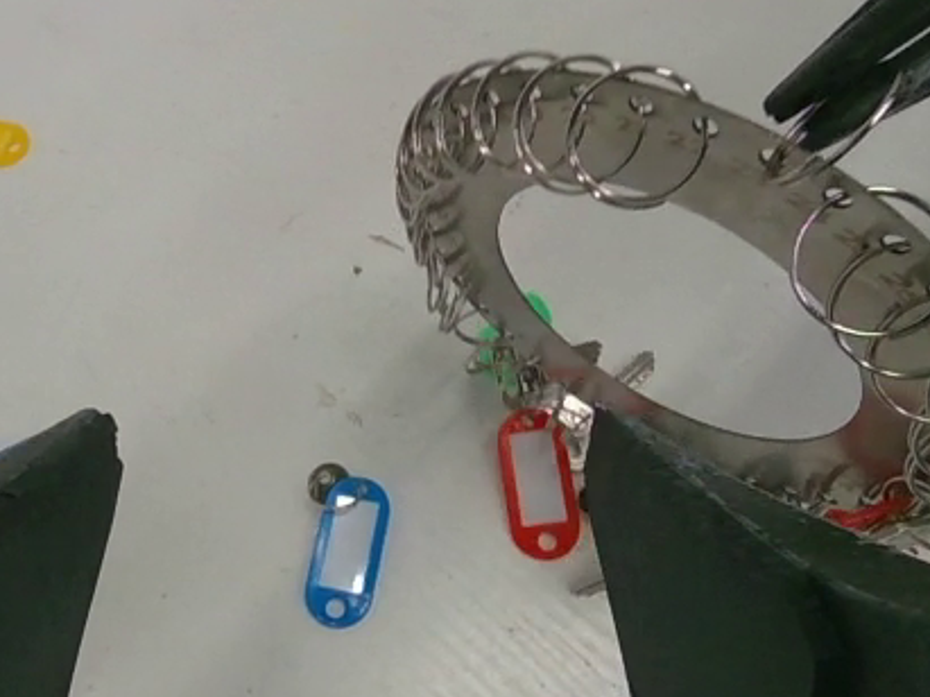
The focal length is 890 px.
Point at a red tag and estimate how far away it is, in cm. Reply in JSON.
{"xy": [541, 501], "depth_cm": 29.2}
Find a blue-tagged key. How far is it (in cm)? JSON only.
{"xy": [345, 564], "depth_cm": 28.8}
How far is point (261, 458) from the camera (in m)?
0.310
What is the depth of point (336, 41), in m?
0.397
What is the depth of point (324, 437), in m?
0.311
